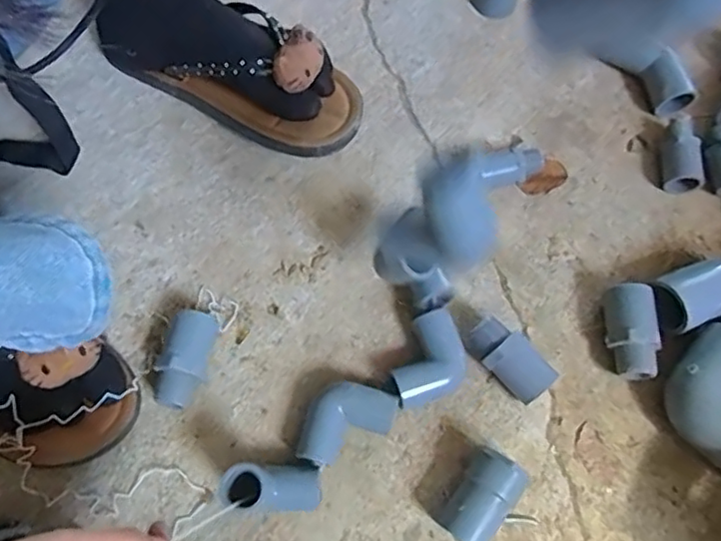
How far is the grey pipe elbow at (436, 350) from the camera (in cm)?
42.8
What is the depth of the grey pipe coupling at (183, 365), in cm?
42.4
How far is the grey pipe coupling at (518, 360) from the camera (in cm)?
43.2
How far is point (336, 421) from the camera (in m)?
0.397
